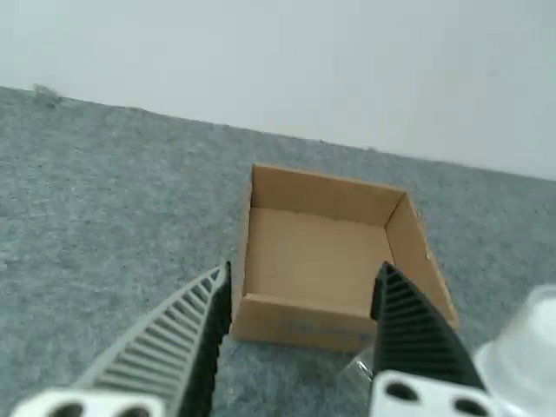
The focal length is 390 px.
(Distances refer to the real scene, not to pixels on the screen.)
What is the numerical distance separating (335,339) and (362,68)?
1.113 ft

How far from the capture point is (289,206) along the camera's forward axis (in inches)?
16.60

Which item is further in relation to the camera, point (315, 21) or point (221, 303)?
point (315, 21)

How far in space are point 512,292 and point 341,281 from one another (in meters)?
0.206

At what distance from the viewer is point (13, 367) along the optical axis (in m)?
0.267

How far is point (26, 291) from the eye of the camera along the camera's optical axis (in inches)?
12.15

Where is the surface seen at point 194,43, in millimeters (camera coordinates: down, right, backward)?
(-199, -98, -464)

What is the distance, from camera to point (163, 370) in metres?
0.083

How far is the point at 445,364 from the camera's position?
8.0cm

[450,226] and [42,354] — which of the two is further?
[450,226]

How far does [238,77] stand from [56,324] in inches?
13.60

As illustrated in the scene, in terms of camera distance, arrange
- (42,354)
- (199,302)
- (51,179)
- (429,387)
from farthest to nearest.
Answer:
(51,179)
(42,354)
(199,302)
(429,387)

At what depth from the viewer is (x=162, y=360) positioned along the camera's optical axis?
0.086m

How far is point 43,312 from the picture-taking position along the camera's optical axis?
300mm

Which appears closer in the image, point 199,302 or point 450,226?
point 199,302

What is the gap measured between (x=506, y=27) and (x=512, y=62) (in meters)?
0.048

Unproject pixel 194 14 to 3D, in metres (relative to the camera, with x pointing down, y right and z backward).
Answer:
(-0.222, -0.093, -0.441)

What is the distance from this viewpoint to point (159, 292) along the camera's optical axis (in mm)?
331

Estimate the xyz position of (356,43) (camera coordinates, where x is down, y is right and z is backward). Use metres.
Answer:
(-0.201, 0.095, -0.468)

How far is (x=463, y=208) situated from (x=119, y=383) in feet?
1.695

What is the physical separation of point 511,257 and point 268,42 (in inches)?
15.27

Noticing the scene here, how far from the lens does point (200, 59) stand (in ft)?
1.567

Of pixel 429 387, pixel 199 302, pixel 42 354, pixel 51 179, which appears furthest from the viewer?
pixel 51 179
